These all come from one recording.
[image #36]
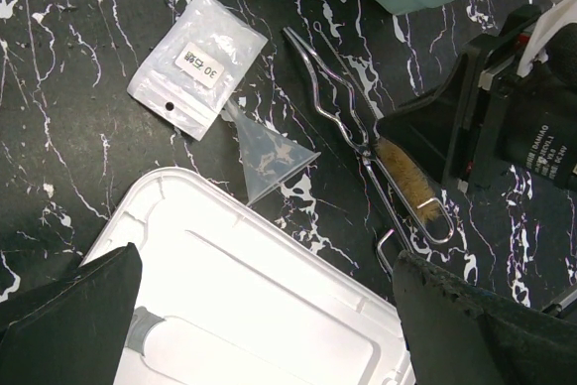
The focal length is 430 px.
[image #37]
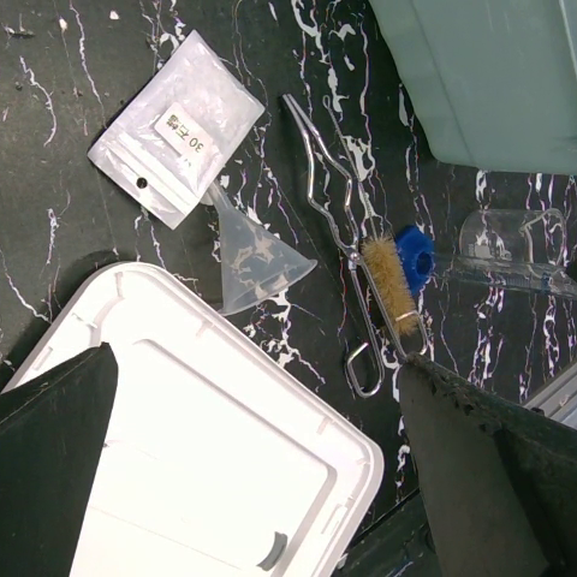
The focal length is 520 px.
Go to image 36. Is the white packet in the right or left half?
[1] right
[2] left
[2] left
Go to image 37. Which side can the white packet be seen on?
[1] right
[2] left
[2] left
